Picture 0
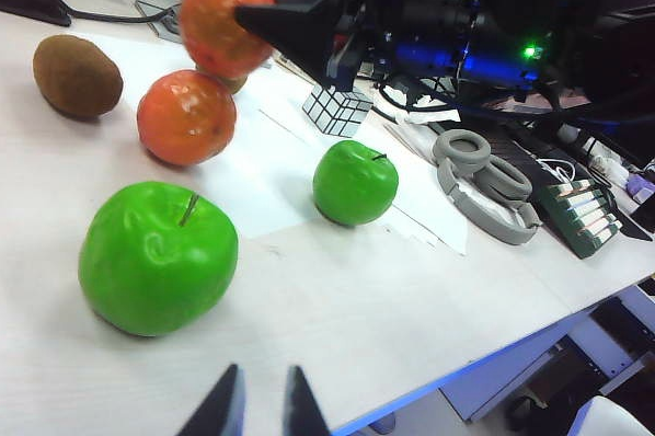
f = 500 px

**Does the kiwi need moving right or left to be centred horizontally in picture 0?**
right

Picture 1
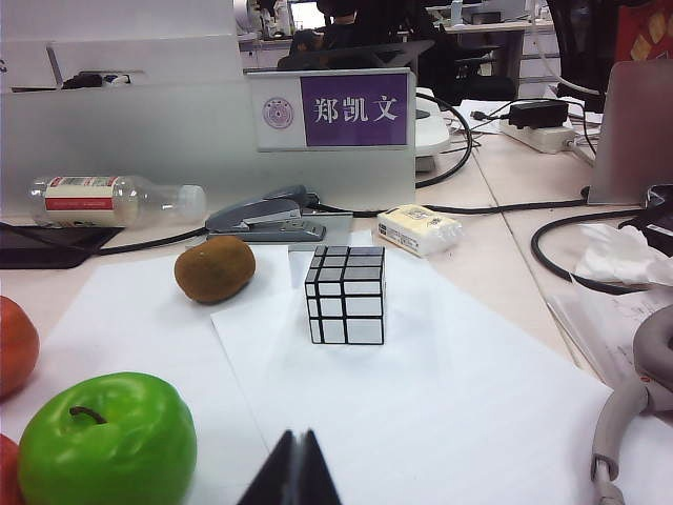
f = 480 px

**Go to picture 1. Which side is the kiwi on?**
left

